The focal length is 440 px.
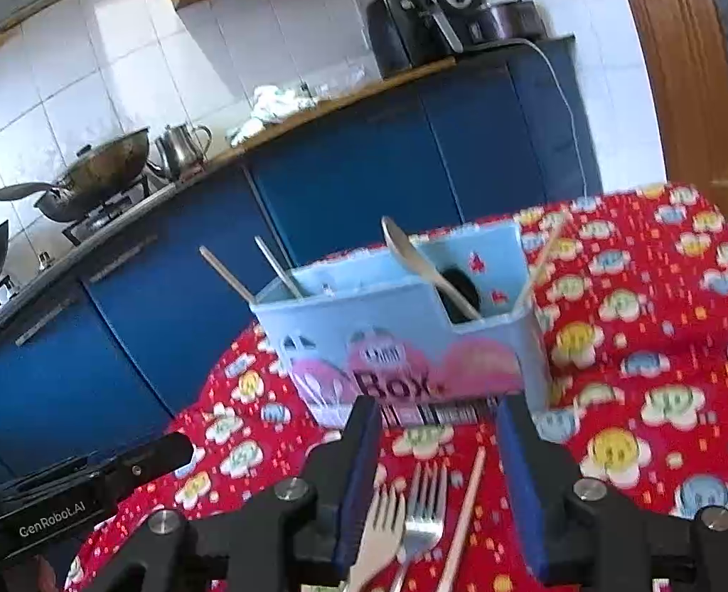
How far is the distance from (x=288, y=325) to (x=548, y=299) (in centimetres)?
21.4

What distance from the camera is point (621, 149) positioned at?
4.423ft

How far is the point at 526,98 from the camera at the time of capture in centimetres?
118.9

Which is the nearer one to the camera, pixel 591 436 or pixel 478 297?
pixel 591 436

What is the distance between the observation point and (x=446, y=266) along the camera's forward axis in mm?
297

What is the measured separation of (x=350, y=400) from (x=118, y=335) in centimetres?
61.3

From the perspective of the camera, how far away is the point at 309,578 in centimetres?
6.9

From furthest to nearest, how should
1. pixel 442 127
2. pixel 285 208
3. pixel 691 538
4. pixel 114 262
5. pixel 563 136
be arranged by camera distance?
pixel 563 136 → pixel 442 127 → pixel 285 208 → pixel 114 262 → pixel 691 538

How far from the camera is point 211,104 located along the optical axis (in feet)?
3.902

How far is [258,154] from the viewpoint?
2.653 feet

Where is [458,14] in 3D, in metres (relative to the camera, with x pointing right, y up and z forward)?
(0.292, 0.987, 1.272)

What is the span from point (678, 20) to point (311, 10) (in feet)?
3.989

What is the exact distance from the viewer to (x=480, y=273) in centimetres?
29.1

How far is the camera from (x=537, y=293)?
0.360 meters

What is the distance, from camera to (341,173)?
0.913 meters

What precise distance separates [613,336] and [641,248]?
132 mm

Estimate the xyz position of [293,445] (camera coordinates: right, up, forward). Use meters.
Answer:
(-0.059, -0.118, 0.331)

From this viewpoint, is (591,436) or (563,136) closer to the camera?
(591,436)

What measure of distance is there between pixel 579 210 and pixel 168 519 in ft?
1.672

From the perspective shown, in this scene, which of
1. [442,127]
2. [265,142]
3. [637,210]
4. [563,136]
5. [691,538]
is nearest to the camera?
[691,538]

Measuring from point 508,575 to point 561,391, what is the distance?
15.0cm

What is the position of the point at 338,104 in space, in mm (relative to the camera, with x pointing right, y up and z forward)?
(-64, 393, 846)

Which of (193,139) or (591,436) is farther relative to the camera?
(193,139)
